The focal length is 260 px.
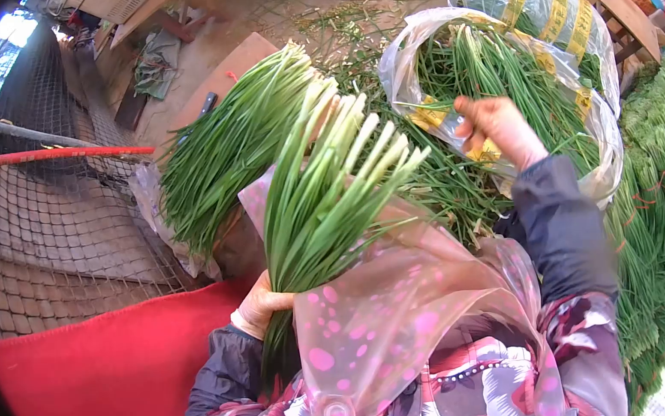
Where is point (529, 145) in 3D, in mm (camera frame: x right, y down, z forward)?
(223, -73, 232)

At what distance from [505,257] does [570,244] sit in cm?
18.0

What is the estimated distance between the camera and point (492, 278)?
325mm

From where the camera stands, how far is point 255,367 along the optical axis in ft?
1.01

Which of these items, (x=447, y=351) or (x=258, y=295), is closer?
(x=447, y=351)

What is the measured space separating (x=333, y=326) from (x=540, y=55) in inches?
29.01

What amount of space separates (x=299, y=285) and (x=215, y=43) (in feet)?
3.90

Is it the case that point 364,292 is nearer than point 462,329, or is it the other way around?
point 462,329

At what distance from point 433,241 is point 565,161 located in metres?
0.26

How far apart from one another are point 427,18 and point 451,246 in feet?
1.66

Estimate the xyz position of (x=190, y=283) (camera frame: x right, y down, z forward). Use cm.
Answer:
(-42.3, 21.9, 67.2)

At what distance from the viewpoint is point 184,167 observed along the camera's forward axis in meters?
0.54

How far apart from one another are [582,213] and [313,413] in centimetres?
33.4

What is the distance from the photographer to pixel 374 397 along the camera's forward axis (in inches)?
6.34

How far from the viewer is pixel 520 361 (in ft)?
0.47

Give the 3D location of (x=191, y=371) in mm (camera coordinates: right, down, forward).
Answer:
(-255, 281, 345)

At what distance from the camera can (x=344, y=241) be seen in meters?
0.30

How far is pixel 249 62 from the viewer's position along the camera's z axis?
22.63 inches

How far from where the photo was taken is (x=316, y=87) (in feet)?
0.89

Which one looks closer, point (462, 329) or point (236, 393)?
point (462, 329)

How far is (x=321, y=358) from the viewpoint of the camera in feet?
0.64
